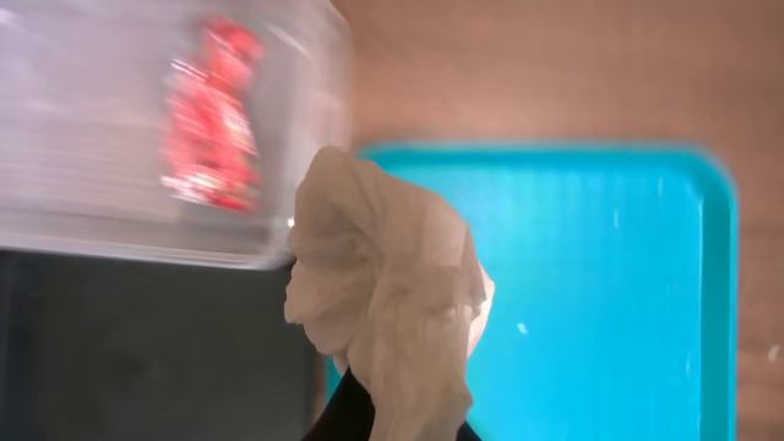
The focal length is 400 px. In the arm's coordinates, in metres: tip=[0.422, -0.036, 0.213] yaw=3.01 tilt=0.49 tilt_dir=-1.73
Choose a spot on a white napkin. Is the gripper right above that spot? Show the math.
White napkin: at (398, 341)
Spot straight below the gripper: (386, 273)
Offset right in the image: about 0.002 m
Offset up in the image: about 0.011 m (as if seen from straight overhead; perspective puts the point's pixel below the landing spot)
Image right, in the arm's axes = (cos(yaw), sin(yaw)) = (cos(3.01), sin(3.01)) = (-0.991, 0.131)
Image up, in the arm's axes = (-sin(yaw), cos(yaw)) = (-0.131, -0.991)
Move = offset right * image right + offset up * image up = 0.002 * (-0.991, 0.131) + 0.011 * (-0.131, -0.991) = (-0.003, -0.011) m
Goal = tip + move = (0.422, -0.036) + (-0.003, -0.011) = (0.419, -0.047) m
Distance to move = sqrt((-0.003)^2 + (-0.011)^2) = 0.011 m
Lined up (within 0.02 m)? 0.011 < 0.02, so yes
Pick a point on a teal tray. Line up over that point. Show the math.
Teal tray: at (603, 219)
Spot straight below the gripper: (386, 273)
Offset right in the image: about 0.170 m
Offset up in the image: about 0.044 m
Image right, in the arm's axes = (cos(yaw), sin(yaw)) = (cos(3.01), sin(3.01)) = (-0.991, 0.131)
Image up, in the arm's axes = (-sin(yaw), cos(yaw)) = (-0.131, -0.991)
Move = offset right * image right + offset up * image up = 0.170 * (-0.991, 0.131) + 0.044 * (-0.131, -0.991) = (-0.174, -0.021) m
Goal = tip + move = (0.422, -0.036) + (-0.174, -0.021) = (0.248, -0.057) m
Distance to move = sqrt((-0.174)^2 + (-0.021)^2) = 0.175 m
Lined up already (within 0.02 m)? 0.175 >= 0.02, so no
